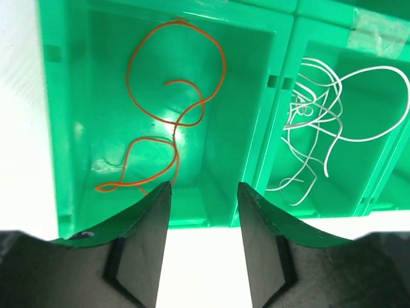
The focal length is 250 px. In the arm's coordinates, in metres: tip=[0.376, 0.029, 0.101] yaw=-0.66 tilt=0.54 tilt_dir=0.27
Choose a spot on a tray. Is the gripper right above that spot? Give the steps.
Tray: pixel (254, 160)
Where the gripper would land: (172, 136)
Offset right in the picture: about 0.037 m
Offset up in the picture: about 0.007 m (measured parallel to the ground, though from here the point appears below the landing spot)
Picture right, in the arm's axes = (cos(yaw), sin(yaw)) = (cos(-0.66), sin(-0.66)) = (0.790, -0.613)
Picture up, in the arm's axes = (-sin(yaw), cos(yaw)) = (0.613, 0.790)
Move = offset right * picture right + offset up * picture up = 0.037 * (0.790, -0.613) + 0.007 * (0.613, 0.790) = (0.034, -0.017) m
Goal = tip + move = (0.376, 0.029) + (0.034, -0.017) = (0.410, 0.012) m
Distance to move = sqrt(0.034^2 + (-0.017)^2) = 0.038 m
Lined up (within 0.02 m)? 0.038 >= 0.02, so no
